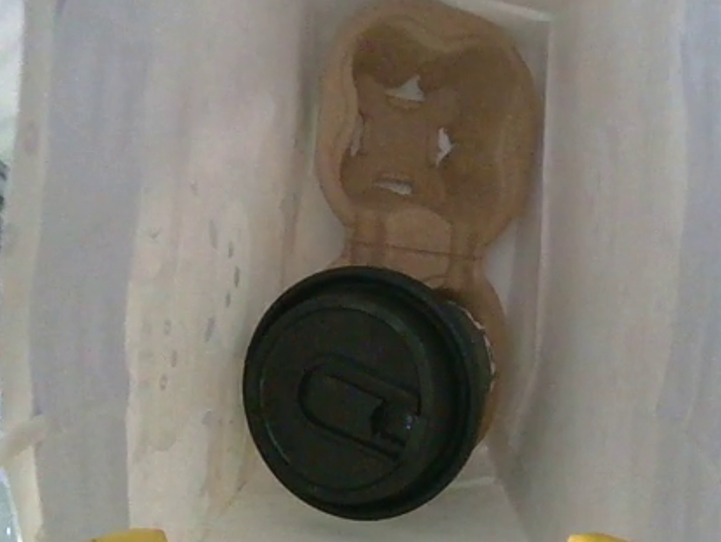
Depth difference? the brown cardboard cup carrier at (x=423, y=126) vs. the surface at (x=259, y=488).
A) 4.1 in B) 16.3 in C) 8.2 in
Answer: A
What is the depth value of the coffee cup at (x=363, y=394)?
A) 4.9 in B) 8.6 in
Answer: B
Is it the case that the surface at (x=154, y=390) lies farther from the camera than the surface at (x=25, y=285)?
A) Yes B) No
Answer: A
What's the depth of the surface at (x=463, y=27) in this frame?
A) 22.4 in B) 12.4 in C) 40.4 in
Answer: B
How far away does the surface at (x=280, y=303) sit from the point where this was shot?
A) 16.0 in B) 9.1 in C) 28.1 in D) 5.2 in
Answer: B
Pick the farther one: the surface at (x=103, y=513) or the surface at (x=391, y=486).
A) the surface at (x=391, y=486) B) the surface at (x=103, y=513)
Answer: A
